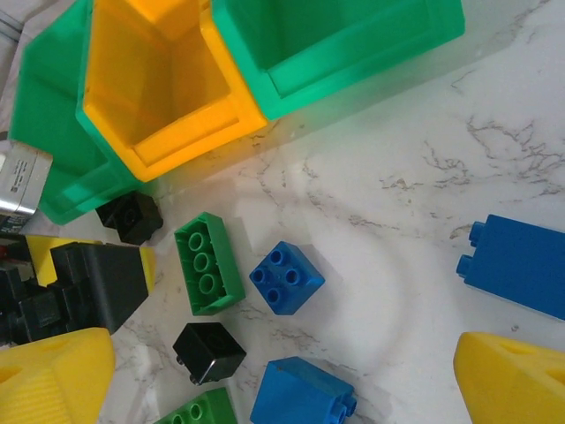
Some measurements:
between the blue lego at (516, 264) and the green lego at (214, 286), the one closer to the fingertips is the blue lego.
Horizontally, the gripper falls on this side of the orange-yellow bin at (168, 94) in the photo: right
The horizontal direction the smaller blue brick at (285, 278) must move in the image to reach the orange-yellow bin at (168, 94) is left.
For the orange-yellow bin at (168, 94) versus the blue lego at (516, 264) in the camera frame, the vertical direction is up.
